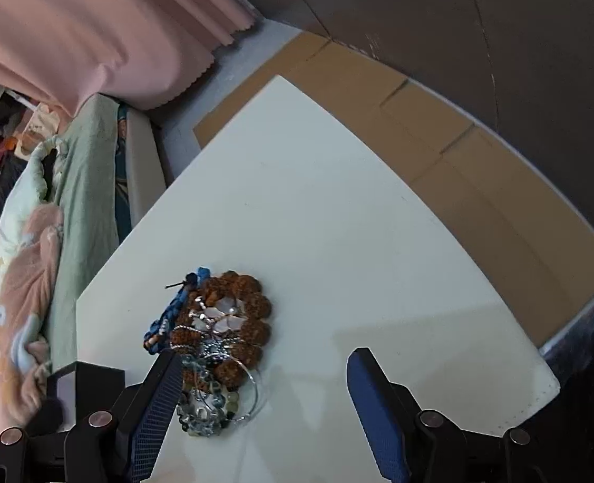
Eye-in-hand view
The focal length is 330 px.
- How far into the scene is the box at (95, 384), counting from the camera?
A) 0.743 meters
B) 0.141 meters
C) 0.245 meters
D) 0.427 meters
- C
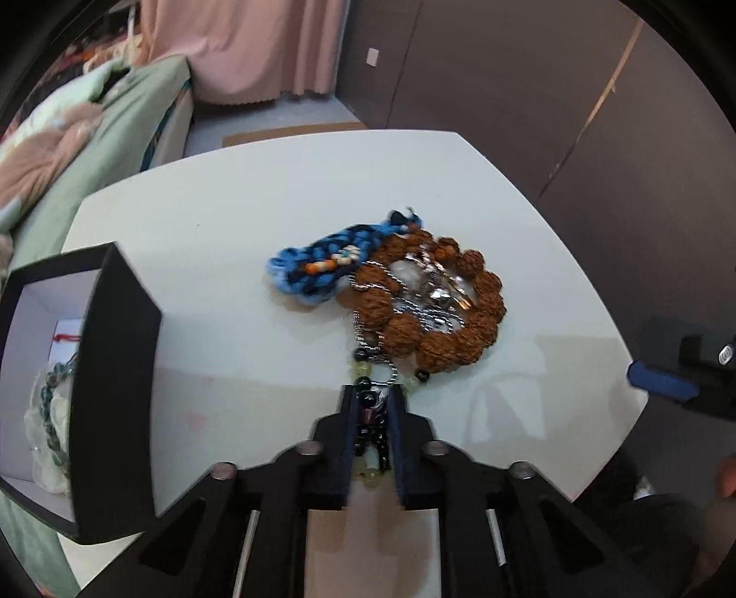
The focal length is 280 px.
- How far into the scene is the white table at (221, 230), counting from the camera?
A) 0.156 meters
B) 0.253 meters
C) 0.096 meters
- A
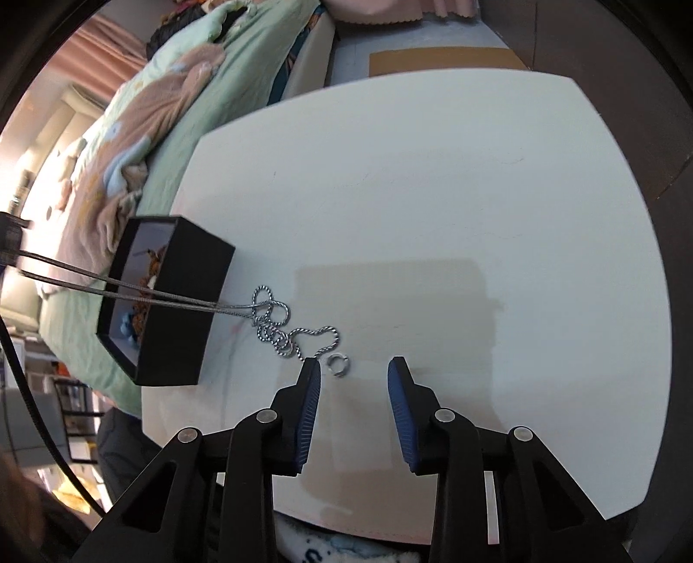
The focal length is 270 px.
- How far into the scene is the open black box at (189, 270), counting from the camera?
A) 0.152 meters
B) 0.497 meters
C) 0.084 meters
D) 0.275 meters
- A
